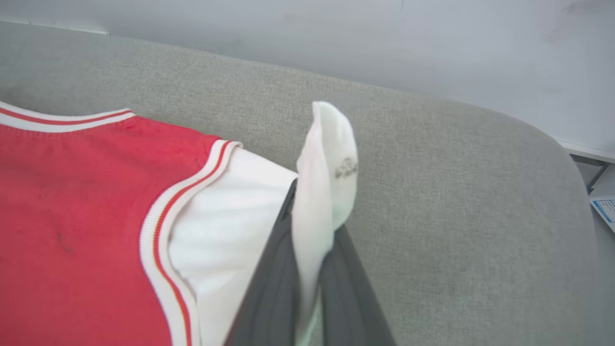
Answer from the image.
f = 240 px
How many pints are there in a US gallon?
There are 8 pints in a US gallon.
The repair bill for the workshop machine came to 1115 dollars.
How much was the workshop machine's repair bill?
The repair bill was 1115 dollars.
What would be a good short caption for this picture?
Gripper lifting white fabric beside a red garment
Camera-to-pale wall at 336,38 range?
~344 millimeters
What's the range from the camera to the spot at 316,23?
~326 millimeters
Tell me whether the spot at 562,255 is closer to the camera than the spot at 525,81.
Yes
Determine whether the spot at 116,249 or the spot at 240,113 is closer to the camera.
The spot at 116,249
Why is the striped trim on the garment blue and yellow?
It's actually white and red.
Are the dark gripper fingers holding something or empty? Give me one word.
Holding
